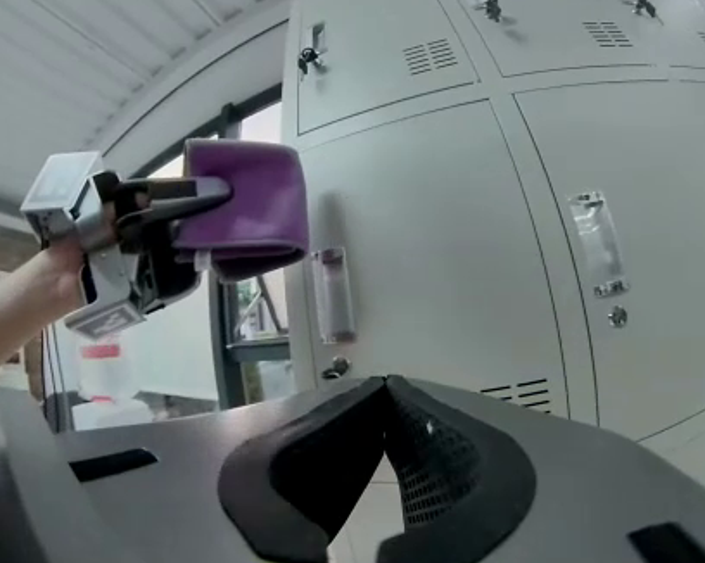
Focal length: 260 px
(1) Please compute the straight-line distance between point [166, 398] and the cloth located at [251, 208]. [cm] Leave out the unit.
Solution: 202.4
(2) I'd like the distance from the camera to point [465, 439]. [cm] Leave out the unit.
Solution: 6.4
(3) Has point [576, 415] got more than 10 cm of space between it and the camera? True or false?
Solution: True
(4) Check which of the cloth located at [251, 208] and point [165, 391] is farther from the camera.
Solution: point [165, 391]
